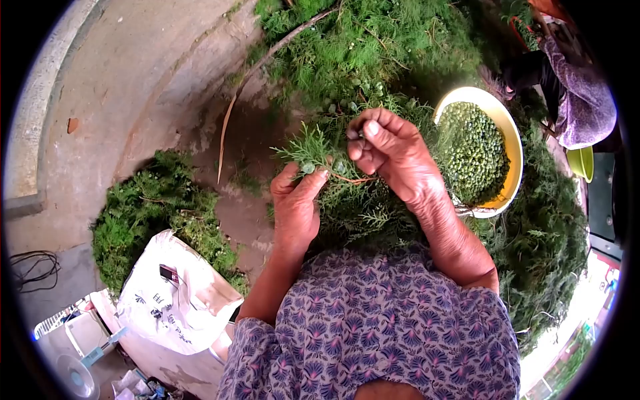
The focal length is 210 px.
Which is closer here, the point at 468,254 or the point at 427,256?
the point at 468,254

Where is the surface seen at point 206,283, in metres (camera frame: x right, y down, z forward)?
(-0.470, 0.362, 0.735)

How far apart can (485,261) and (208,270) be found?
3.041ft

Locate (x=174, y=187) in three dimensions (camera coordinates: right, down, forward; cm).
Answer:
(-62.4, -4.9, 74.7)

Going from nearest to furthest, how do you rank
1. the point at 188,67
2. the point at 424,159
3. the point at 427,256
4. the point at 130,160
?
the point at 424,159 → the point at 427,256 → the point at 188,67 → the point at 130,160

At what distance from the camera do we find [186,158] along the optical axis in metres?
0.827

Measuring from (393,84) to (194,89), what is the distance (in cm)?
84.9

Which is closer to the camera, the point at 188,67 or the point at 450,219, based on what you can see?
the point at 450,219

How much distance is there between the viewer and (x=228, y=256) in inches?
33.03

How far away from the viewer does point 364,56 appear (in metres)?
0.602

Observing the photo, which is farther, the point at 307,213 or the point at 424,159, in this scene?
the point at 307,213

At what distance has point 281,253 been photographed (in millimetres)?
253

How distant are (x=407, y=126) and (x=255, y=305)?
324mm

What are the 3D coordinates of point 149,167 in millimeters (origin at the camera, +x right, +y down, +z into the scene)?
(-751, -142, 691)

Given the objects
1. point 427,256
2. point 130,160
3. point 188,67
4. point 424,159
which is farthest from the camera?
point 130,160

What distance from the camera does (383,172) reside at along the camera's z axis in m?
0.239

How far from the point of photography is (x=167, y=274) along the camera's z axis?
0.683m

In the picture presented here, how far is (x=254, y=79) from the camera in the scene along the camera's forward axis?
749mm

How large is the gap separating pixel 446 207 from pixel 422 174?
56 mm

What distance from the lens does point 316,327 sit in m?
0.199

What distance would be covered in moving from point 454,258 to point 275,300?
0.261 metres

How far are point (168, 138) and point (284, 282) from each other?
0.934 m

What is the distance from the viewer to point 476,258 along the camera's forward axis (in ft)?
0.691
